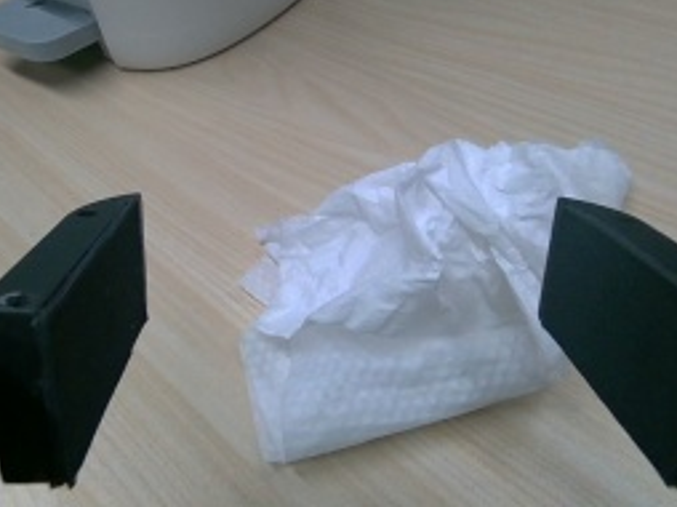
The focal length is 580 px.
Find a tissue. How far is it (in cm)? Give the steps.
Pixel: (430, 268)
Endpoints: (402, 163), (474, 409)
Apparent span = sqrt((474 - 402)^2 + (409 - 163)^2) = 256 px
Real span: about 7.2 cm
Distance = focal length * real span / apparent span = 580 * 7.2 / 256 = 16.3 cm
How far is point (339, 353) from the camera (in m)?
0.160
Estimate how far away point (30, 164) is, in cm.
26.0
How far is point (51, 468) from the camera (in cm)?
6.8
